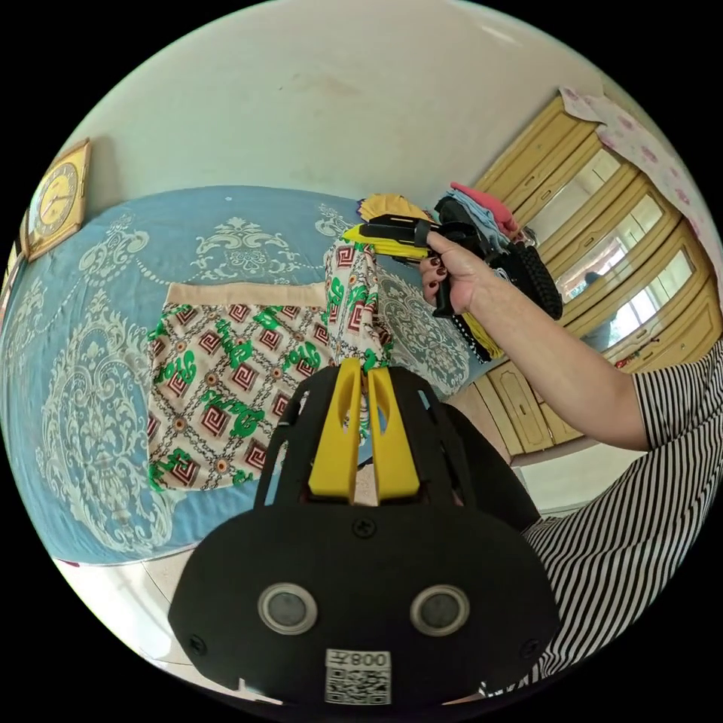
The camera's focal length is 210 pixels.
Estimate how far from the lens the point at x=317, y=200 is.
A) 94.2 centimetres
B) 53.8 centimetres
A
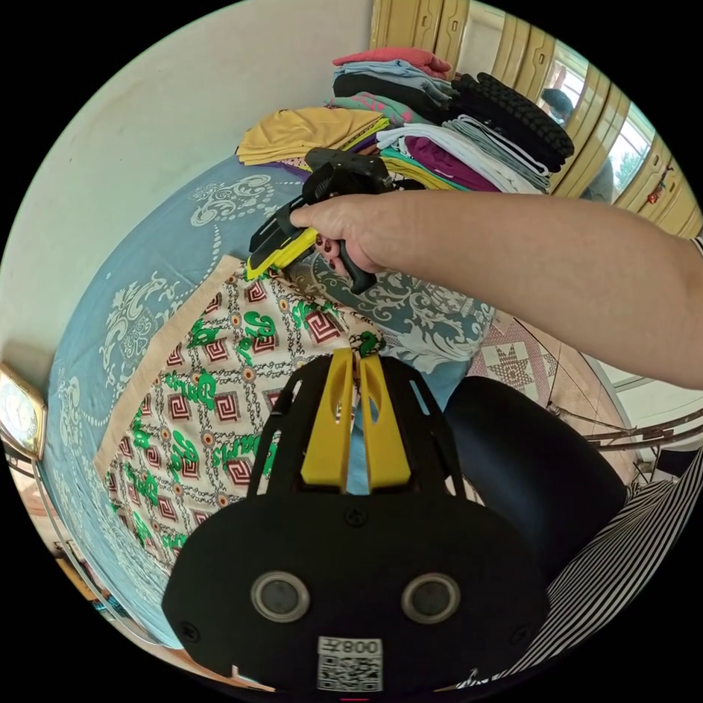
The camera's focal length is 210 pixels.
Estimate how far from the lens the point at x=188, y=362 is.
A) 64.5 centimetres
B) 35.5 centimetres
B
